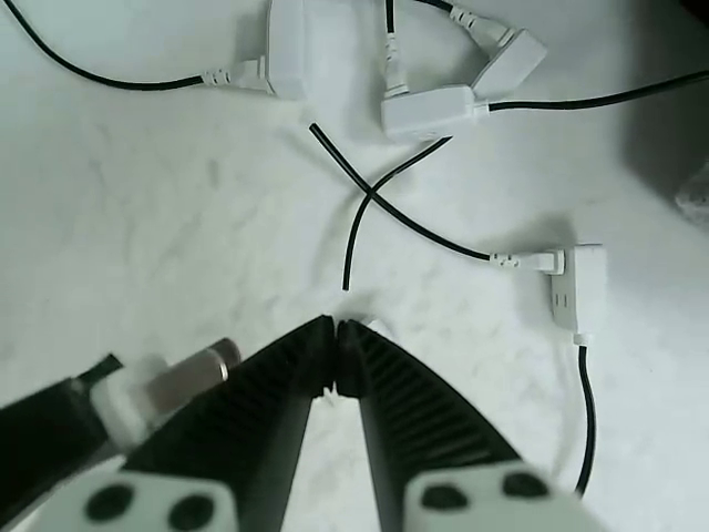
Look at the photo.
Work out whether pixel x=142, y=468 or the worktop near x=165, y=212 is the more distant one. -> The worktop near x=165, y=212
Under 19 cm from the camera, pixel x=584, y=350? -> No
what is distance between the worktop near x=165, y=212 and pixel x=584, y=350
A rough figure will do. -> 25 cm
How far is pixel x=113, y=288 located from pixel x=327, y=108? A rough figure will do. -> 16 cm
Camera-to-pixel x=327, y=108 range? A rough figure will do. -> 30 cm
